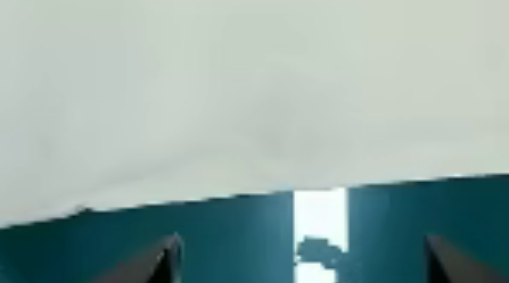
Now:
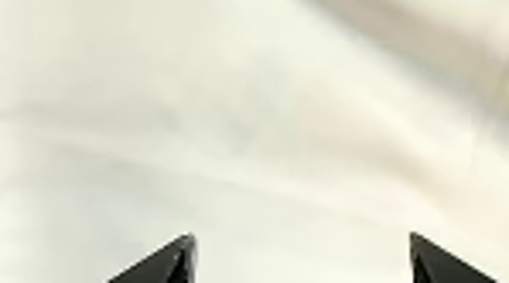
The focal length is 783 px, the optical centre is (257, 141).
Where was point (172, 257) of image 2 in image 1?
on the gripper
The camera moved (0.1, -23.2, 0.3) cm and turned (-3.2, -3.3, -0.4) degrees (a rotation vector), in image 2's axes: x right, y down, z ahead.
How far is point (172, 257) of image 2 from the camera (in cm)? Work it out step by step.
In image 1: it moves with the camera, so can't triangulate
Estimated depth ~ 15.3 cm
